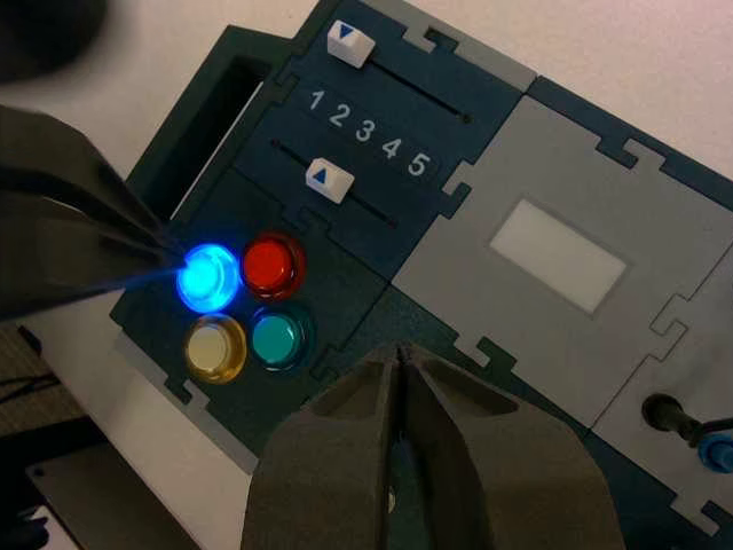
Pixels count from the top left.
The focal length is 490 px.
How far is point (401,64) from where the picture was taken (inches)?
Depth: 8.6 inches.

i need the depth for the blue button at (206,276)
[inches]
The camera is 8.9 inches from the blue button at (206,276).

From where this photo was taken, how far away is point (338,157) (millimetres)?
Depth: 222 millimetres.

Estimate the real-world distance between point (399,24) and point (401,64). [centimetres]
Just about 2.0 centimetres.

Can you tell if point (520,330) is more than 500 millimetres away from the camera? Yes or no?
no

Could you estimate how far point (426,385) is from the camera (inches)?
4.0 inches from the camera.

